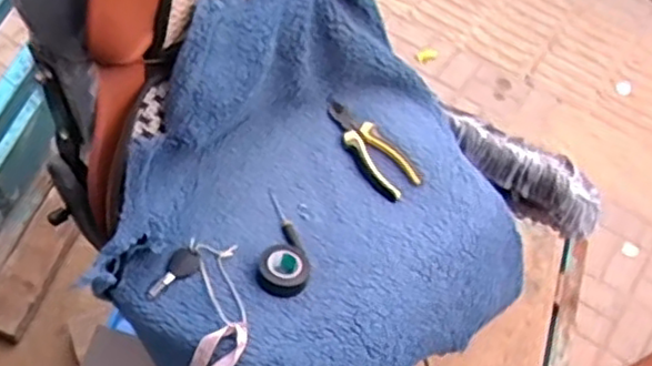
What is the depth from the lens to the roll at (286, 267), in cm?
82.1
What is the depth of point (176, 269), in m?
0.805
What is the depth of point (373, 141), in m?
0.915
